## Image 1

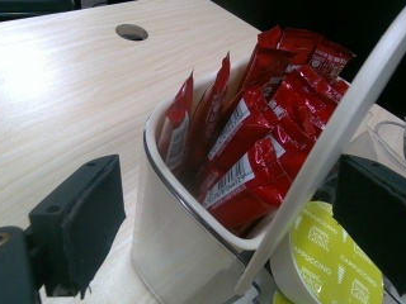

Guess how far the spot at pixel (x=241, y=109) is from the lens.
About 12.6 cm.
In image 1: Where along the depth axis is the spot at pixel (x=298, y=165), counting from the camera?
The depth is 11.7 cm.
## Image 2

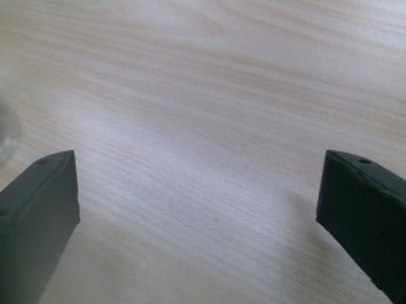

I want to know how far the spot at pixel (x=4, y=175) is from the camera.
Estimated at 13.3 cm.
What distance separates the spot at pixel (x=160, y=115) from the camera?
Maybe 14.4 cm.
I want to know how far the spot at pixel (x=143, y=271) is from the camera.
Depth: 11.6 cm.
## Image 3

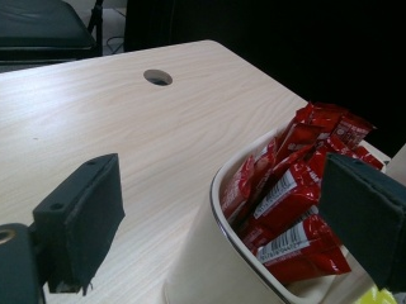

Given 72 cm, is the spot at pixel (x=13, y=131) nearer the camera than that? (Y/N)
Y
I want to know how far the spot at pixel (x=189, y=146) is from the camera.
About 36.6 cm from the camera.
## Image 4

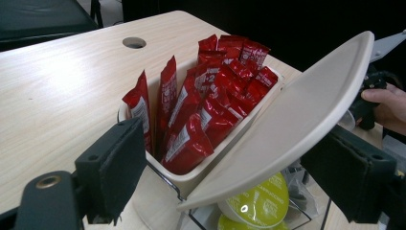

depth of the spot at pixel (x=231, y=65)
Roughly 18.3 cm.
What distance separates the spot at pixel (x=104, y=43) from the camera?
About 42.1 cm from the camera.
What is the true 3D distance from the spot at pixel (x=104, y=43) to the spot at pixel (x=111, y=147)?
Looks like 42.1 cm.
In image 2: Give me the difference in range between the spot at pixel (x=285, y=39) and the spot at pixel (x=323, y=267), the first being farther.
Close to 4.4 cm.
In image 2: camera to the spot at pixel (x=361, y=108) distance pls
Around 14.4 cm.
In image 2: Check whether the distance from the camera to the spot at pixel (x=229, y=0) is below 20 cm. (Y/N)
Y
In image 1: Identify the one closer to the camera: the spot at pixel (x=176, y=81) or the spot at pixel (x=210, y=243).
Looks like the spot at pixel (x=210, y=243).
